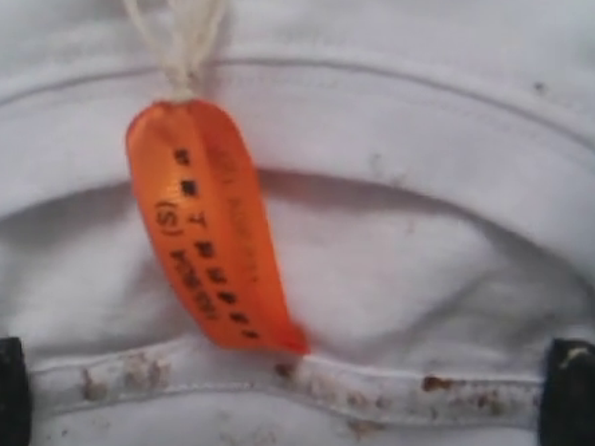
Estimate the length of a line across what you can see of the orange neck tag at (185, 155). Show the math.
True size ≈ 1.7 cm
Opposite edges: (131, 168), (243, 143)
Size in the image = √((243 - 131)² + (168 - 143)²) = 115 px
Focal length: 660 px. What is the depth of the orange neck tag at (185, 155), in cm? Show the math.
Distance = focal length × true size / size in the image = 660 × 1.7 / 115 = 9.8 cm
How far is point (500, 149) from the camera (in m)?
0.107
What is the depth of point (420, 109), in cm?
10.5
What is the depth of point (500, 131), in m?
0.106
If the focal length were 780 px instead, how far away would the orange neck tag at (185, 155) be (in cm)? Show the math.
Distance = focal length × true size / size in the image = 780 × 1.7 / 115 = 11.5 cm
